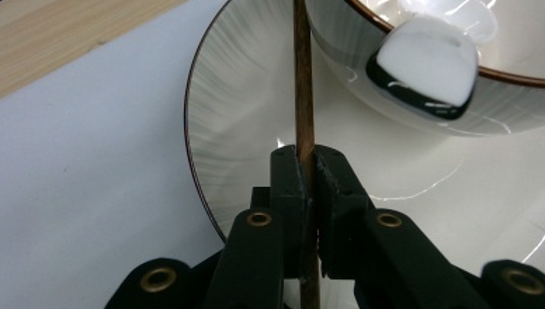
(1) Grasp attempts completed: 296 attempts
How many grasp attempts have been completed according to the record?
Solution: According to the record, 296 attempts have been completed.
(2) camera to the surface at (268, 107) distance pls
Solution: 13.9 centimetres
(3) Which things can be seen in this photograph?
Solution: The photograph shows a black gripper, a thin brown stick, a pale plate, a pale bowl, a white and dark object on the bowl's rim, a white surface and an area of light wood.
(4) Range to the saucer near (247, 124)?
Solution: 13.3 centimetres
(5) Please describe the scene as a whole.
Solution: A black gripper holds a thin brown stick above a pale, dark-rimmed plate. A pale bowl with a brown rim is at the upper right, with a glossy white and dark object lying over its edge. A white surface lies to the left, and light wood is visible in the upper left corner.
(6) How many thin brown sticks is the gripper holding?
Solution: The gripper is holding one thin brown stick.
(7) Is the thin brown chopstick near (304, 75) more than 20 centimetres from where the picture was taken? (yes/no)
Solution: no
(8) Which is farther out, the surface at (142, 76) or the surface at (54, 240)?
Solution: the surface at (142, 76)
